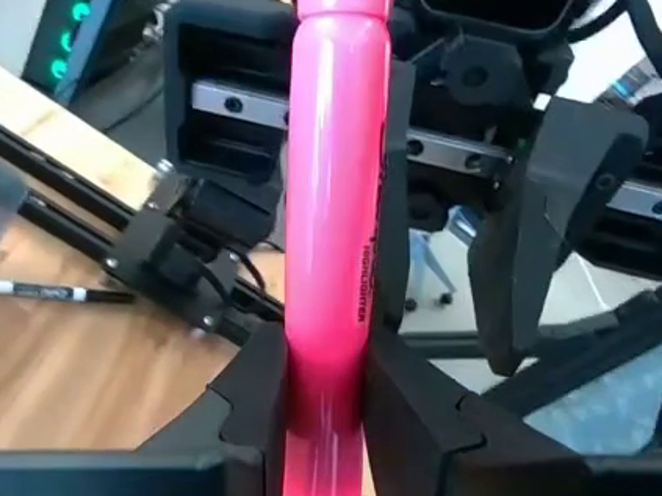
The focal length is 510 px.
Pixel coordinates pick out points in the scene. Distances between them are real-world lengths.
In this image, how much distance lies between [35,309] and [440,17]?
1.275 feet

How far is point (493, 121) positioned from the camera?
170 mm

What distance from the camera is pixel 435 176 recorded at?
0.183m

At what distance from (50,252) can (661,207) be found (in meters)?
0.459

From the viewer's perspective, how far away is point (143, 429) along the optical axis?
395 millimetres

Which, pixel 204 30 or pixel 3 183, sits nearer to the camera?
pixel 204 30

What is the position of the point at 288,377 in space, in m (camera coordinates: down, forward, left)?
(0.024, 0.092, 0.008)

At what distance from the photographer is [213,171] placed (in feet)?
0.593

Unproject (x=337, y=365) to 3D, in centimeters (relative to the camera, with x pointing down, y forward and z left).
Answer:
(2.2, 9.6, -0.1)

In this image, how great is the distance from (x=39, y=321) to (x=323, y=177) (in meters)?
0.396

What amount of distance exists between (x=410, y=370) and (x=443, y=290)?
9.297 feet

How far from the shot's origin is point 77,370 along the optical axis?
39.2 cm

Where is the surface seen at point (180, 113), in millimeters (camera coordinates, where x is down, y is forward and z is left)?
(-45, 166, 50)

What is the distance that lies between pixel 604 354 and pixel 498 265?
41.7 cm

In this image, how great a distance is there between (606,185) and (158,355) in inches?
15.83

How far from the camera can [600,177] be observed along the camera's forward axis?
145mm

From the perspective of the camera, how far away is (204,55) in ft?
0.540

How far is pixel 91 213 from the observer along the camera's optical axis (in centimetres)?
50.0

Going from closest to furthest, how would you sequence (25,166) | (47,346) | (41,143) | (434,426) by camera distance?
1. (434,426)
2. (47,346)
3. (25,166)
4. (41,143)

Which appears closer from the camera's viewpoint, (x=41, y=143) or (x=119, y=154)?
(x=41, y=143)

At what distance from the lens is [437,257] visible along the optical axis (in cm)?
303.7

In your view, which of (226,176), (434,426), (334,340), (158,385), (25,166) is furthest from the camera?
(25,166)

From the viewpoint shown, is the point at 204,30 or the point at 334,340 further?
the point at 204,30
